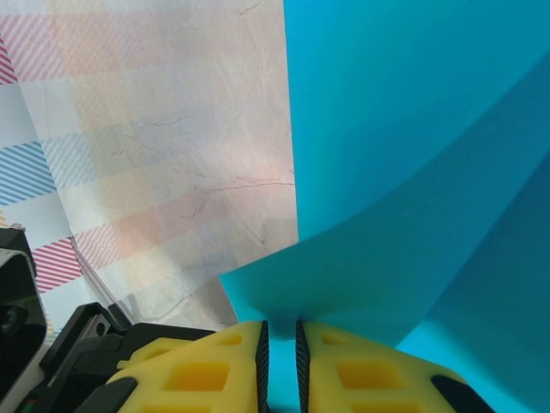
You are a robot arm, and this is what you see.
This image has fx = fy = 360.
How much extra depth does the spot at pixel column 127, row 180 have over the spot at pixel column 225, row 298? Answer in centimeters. 6.1 centimeters, approximately.
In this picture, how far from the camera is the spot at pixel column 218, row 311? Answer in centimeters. 20.2 centimeters, roughly.
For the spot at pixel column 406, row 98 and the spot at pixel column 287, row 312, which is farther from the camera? The spot at pixel column 287, row 312 is further.
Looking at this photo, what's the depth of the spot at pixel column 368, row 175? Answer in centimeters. It's about 8.5 centimeters away.
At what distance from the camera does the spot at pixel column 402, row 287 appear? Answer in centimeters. That's 8.1 centimeters.
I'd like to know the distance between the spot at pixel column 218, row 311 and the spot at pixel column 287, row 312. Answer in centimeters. Roughly 11.6 centimeters in a straight line.
